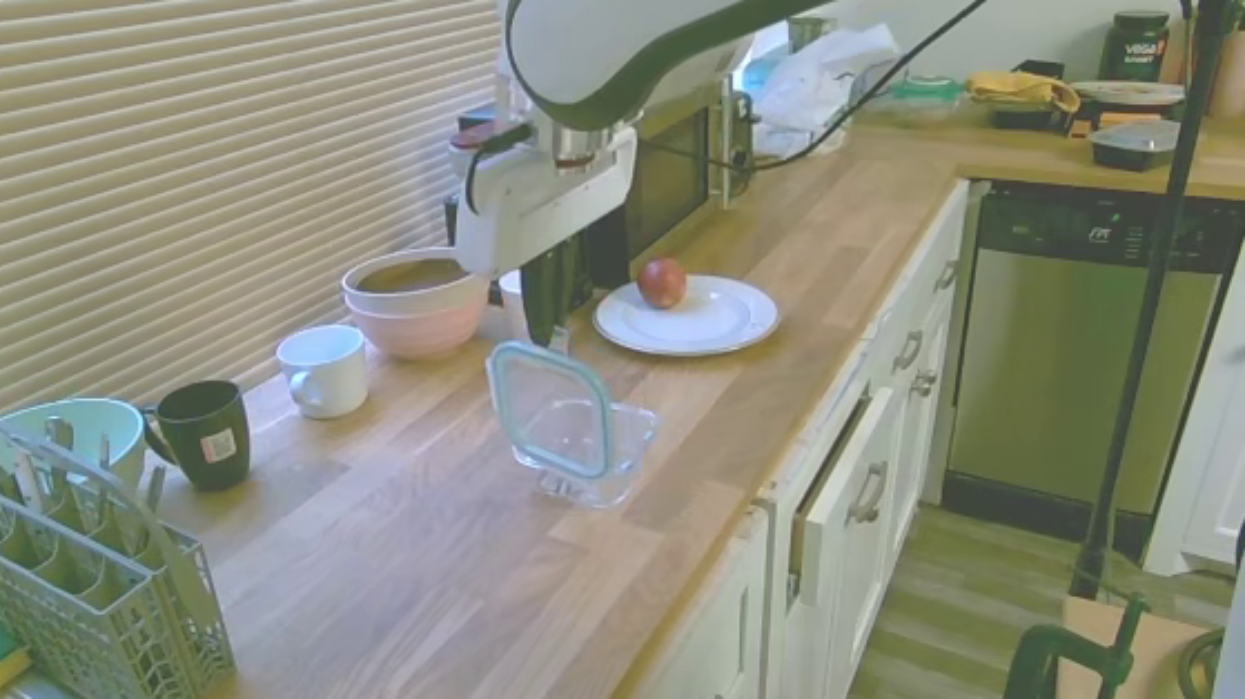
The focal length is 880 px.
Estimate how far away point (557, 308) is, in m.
0.728
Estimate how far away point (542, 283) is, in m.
0.699
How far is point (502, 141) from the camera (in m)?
0.597
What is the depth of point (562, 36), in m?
0.465
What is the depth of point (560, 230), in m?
0.674
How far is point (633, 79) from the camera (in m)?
0.465
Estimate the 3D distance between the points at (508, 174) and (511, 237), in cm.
4.6
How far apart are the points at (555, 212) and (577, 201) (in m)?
0.031
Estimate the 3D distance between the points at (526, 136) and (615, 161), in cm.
12.4
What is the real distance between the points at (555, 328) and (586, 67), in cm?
30.2
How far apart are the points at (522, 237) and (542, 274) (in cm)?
6.8
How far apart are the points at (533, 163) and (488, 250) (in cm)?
6.9
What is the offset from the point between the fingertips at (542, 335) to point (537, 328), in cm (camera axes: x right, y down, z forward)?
-0.3, -0.6, -1.2
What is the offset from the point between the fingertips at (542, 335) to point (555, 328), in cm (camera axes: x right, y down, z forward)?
1.1, -0.6, -0.9
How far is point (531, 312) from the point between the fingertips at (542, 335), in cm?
2.8
